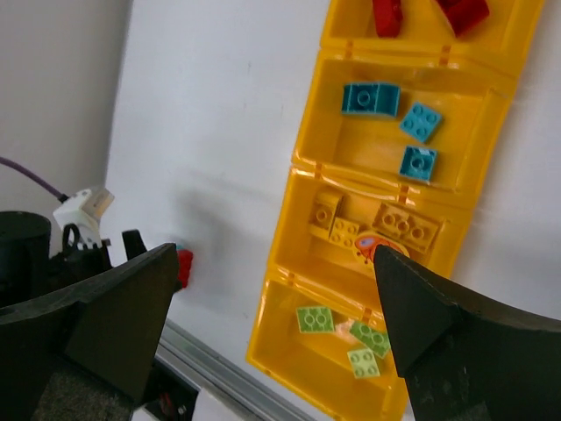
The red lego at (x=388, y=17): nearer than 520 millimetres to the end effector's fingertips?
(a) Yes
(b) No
a
